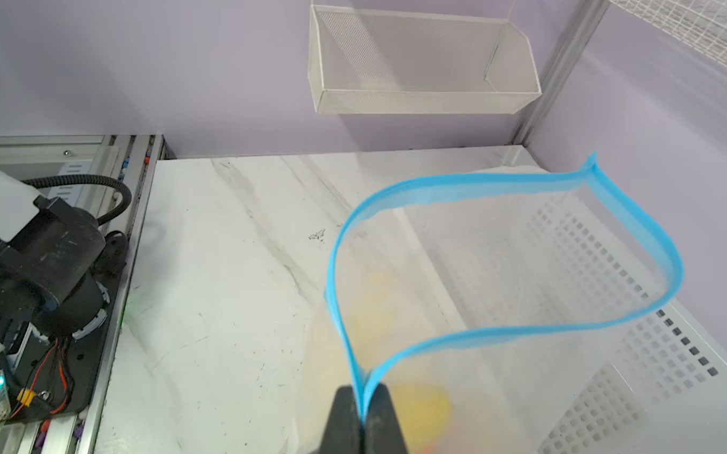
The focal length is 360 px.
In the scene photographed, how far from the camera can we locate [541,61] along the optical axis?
2.223 feet

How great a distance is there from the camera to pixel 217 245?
49.5cm

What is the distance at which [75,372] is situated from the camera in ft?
1.210

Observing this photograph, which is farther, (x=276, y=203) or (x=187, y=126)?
(x=187, y=126)

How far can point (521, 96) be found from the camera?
0.514m

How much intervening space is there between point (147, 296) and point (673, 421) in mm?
605

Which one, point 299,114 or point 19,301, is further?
point 299,114

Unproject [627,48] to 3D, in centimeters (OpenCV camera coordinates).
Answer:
(42.8, -27.2, 56.9)

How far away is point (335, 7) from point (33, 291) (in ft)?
1.521

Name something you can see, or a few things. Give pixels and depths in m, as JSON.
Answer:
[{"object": "white perforated basket", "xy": [628, 388], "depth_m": 0.453}]

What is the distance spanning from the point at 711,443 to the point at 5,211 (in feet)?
2.087

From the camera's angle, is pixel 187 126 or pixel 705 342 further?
pixel 187 126

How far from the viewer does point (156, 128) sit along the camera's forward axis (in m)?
0.602

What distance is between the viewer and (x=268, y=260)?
49.3 cm

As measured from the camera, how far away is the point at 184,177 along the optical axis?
0.562m

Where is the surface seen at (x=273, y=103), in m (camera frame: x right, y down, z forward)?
(-0.159, -0.205, 0.612)

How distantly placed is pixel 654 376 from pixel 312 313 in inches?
15.91

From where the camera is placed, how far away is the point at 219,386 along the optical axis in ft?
1.277
